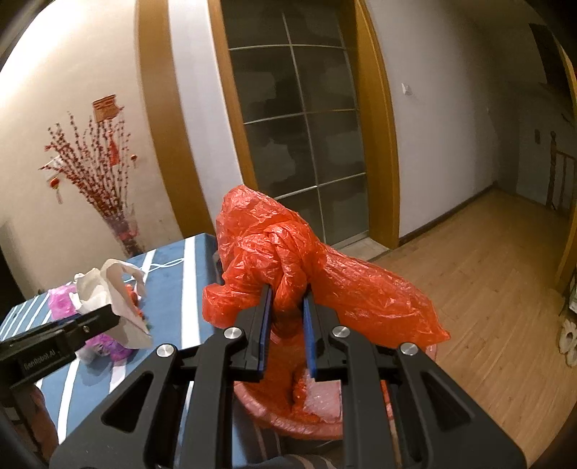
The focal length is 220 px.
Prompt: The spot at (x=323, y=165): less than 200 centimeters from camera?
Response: Yes

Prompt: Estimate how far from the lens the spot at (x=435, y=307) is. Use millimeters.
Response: 1026

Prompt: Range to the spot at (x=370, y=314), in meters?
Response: 0.120

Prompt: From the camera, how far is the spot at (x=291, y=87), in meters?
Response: 1.189

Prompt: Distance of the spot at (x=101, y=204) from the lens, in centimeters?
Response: 53.0

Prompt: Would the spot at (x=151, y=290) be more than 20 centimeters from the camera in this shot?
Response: Yes

